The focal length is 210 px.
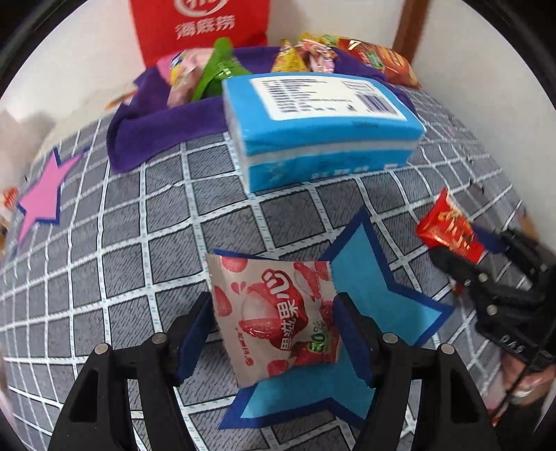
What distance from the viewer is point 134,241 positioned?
130mm

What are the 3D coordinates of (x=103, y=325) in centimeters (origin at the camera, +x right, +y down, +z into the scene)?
(-11.6, 5.8, 10.2)

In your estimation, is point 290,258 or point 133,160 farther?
point 133,160

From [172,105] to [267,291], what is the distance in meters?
0.204

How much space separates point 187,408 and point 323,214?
152 millimetres

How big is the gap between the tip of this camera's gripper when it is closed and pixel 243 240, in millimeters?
41

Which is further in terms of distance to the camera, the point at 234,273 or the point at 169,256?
the point at 169,256

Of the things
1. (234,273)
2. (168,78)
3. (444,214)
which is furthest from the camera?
(168,78)

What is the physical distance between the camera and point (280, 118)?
0.110m

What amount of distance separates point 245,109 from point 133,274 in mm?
129

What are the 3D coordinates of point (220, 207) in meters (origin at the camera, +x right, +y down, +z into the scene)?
(-0.037, -0.023, 0.143)

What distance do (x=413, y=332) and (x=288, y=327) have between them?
0.089 meters

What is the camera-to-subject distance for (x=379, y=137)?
0.431ft

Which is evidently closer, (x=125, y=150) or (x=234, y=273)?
(x=234, y=273)

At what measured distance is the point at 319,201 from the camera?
0.150 metres

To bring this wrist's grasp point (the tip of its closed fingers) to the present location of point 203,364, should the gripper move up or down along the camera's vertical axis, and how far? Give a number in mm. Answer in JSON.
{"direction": "down", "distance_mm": 32}

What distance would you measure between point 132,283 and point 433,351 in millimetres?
170

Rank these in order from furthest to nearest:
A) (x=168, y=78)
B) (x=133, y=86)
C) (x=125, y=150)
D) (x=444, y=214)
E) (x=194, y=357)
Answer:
(x=133, y=86) → (x=168, y=78) → (x=125, y=150) → (x=444, y=214) → (x=194, y=357)

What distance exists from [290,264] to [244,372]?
5.9cm

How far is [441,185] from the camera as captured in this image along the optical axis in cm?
17.5

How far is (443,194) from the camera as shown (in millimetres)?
131

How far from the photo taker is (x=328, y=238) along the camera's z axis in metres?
0.141

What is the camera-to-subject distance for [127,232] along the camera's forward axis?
0.132m

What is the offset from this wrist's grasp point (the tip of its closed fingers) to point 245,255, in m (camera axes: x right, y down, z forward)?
(-0.018, -0.026, 0.002)

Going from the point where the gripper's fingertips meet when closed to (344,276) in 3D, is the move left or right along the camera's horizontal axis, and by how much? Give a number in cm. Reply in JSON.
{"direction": "right", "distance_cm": 4.5}

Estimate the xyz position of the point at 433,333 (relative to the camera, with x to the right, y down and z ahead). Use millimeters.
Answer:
(113, 66, 109)

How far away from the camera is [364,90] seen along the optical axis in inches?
5.32
